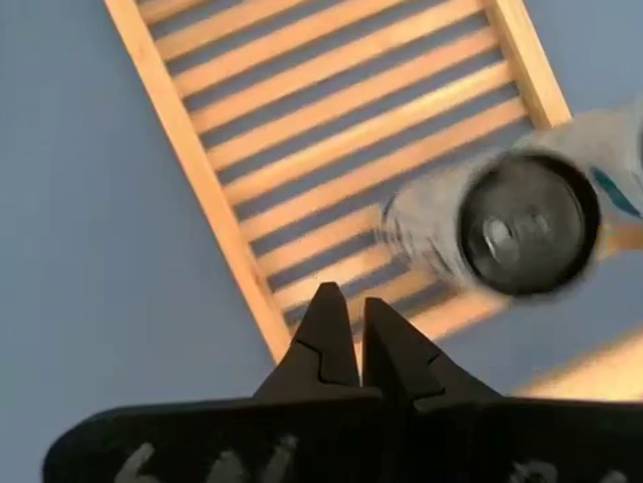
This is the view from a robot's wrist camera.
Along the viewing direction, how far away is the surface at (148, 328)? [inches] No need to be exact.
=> 11 in
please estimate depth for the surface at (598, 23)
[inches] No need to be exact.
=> 12 in
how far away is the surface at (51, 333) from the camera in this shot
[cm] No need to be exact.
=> 29 cm
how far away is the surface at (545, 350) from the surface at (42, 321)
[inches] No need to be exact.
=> 14 in
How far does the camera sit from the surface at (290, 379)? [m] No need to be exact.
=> 0.06 m
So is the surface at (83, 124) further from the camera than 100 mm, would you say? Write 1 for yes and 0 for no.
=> 1
